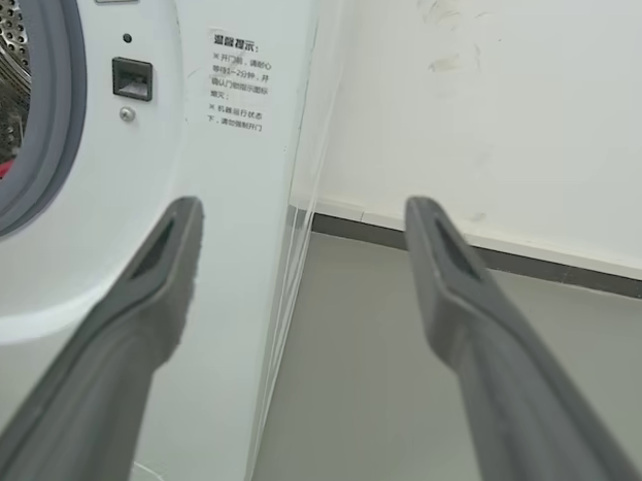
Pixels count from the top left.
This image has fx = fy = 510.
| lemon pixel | No lemon visible |
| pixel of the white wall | x=567, y=24 |
